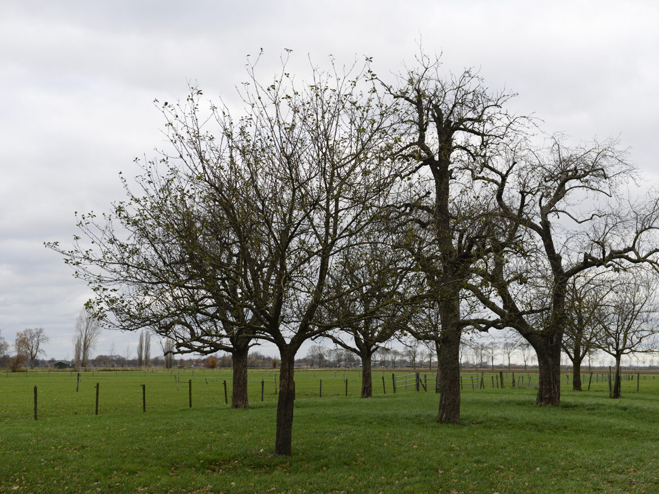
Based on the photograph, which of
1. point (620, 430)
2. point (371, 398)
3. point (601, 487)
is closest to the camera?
point (601, 487)

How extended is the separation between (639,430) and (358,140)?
14.0 meters

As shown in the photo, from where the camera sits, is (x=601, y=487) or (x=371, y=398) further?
(x=371, y=398)

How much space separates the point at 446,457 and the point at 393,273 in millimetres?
4953

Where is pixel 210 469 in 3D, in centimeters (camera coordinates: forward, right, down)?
(1127, -272, 508)

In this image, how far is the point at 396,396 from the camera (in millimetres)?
29065

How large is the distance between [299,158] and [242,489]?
7.08 meters

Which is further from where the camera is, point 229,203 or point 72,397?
point 72,397

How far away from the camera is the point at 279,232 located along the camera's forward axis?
11.3m

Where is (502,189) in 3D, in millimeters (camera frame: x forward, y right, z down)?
(20008, 7172, -2393)

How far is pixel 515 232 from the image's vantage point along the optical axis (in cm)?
1811

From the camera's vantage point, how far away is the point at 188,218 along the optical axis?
1111cm

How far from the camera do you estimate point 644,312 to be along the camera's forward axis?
30496 mm

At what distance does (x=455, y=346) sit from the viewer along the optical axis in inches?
698

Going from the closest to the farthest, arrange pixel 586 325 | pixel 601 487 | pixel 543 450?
pixel 601 487
pixel 543 450
pixel 586 325

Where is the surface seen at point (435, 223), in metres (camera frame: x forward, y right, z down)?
(13.60, 2.97, -0.66)

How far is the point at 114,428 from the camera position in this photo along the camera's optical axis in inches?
633

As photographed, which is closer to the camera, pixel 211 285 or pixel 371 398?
pixel 211 285

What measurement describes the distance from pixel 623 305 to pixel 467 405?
14.3m

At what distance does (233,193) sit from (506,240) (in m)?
8.08

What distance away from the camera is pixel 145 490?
9.62 m

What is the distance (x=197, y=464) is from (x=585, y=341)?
22269 millimetres

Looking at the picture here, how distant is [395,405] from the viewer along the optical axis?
2206cm
